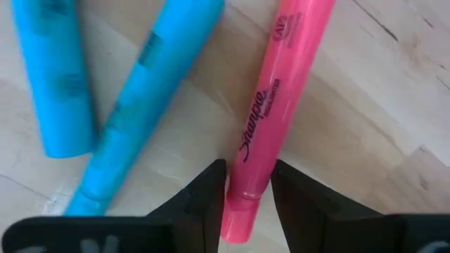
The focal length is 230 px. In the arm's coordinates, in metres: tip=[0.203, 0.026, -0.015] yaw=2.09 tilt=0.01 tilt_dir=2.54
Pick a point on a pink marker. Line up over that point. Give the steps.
Pink marker: pixel (271, 120)
Going straight down, the gripper lands at: (248, 166)
Gap right in the image ≈ 0.006 m
Gap up in the image ≈ 0.028 m
Image right, in the arm's axes = (cos(yaw), sin(yaw)) = (cos(2.09), sin(2.09)) = (-0.496, 0.868)
Image up, in the arm's axes = (-sin(yaw), cos(yaw)) = (-0.868, -0.496)
Move = gap right · image right + gap up · image up = 0.006 · (-0.496, 0.868) + 0.028 · (-0.868, -0.496) = (-0.027, -0.009) m
Goal = tip + move = (0.203, 0.026) + (-0.027, -0.009) = (0.176, 0.017) m
Length of the move = √((-0.027)² + (-0.009)²) = 0.028 m
Lined up already (within 0.02 m)? 0.028 ≥ 0.02, so no
